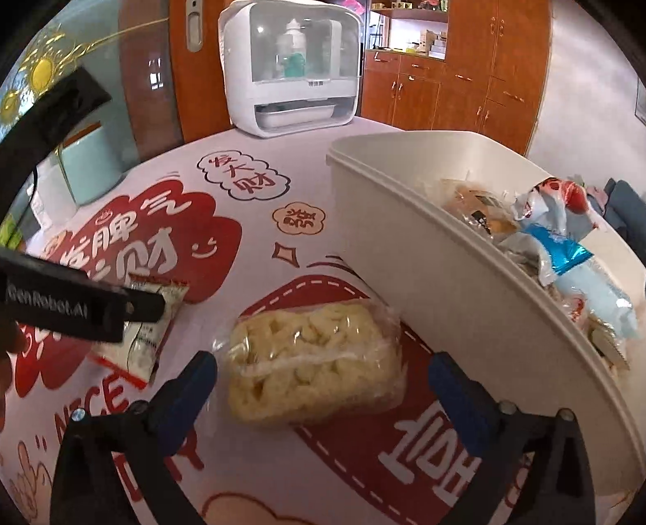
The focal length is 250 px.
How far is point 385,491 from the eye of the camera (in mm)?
83

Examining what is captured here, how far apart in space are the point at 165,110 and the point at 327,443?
2.026 feet

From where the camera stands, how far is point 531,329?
6.9 centimetres

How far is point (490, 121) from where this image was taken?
3.739ft

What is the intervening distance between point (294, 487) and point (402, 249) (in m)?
0.132

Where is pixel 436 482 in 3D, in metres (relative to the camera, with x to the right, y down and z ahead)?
(0.060, 0.113, 0.083)

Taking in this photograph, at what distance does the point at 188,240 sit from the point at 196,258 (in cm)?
3.0

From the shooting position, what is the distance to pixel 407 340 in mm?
145

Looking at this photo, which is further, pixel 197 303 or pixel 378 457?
pixel 197 303

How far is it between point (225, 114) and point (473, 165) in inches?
19.92

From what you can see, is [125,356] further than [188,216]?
No

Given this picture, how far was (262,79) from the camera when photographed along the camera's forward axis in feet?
1.094

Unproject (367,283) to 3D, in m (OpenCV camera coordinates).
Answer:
(0.031, 0.014, 0.172)

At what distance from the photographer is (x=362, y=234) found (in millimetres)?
148

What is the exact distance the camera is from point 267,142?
0.403m

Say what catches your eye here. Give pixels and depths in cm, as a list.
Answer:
- white appliance [289, 66]: 35.4 cm
- cloth [260, 252]: 20.0 cm
- white packet [149, 337]: 12.5 cm
- cream bin [445, 264]: 10.1 cm

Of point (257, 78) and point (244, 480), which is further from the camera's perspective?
point (257, 78)

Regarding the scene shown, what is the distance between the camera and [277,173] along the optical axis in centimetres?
30.4
